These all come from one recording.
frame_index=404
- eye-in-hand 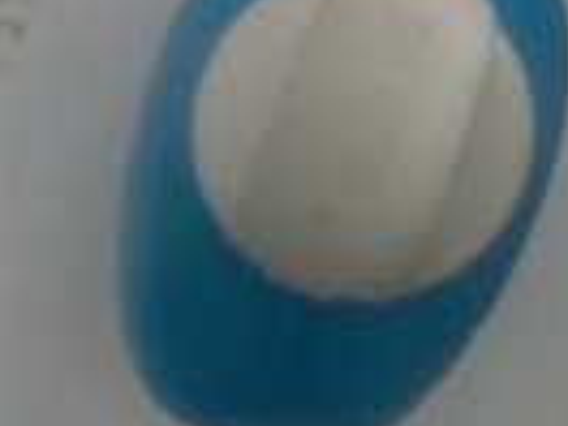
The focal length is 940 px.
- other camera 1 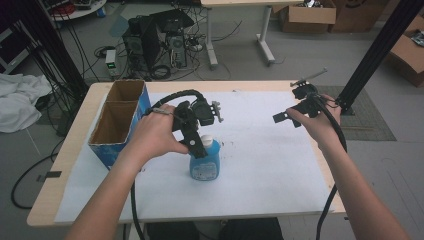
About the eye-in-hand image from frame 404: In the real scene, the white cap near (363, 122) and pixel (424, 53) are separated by 0.008 meters, point to point.
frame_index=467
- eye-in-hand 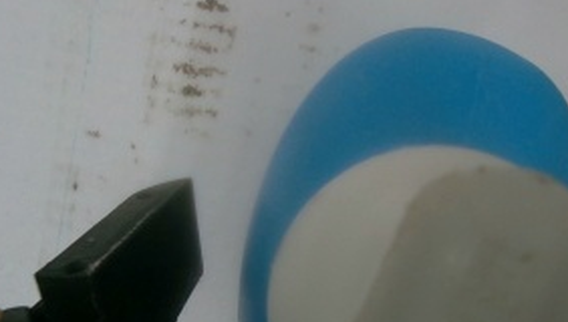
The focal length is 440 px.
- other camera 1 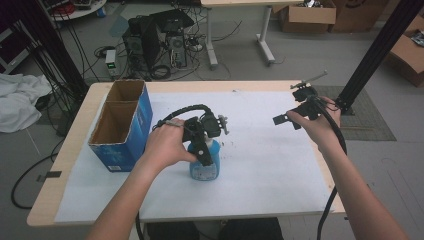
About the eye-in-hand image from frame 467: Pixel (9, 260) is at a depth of 0.271 meters.
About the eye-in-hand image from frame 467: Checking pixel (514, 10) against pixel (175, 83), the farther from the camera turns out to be pixel (175, 83).
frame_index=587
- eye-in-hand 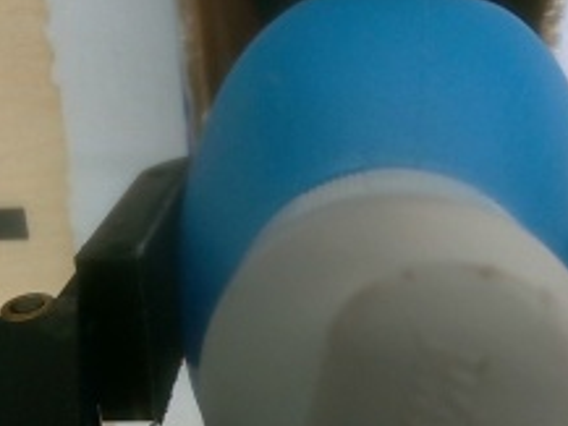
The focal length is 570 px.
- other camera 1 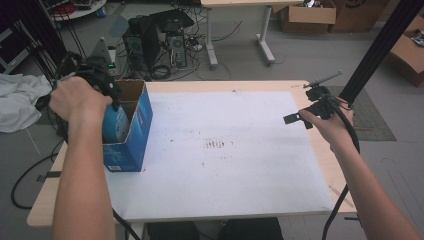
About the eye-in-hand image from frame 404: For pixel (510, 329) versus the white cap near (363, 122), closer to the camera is the white cap near (363, 122).
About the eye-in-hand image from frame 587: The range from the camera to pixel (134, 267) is 0.074 meters.
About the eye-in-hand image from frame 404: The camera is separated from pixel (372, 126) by 0.084 meters.
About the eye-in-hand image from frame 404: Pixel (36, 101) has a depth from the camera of 0.279 meters.
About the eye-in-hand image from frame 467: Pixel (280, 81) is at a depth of 0.231 meters.
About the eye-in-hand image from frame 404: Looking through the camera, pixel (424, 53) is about 0.083 meters away.
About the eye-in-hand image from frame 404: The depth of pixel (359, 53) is 0.084 meters.
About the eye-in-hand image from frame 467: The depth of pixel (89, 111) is 0.254 meters.
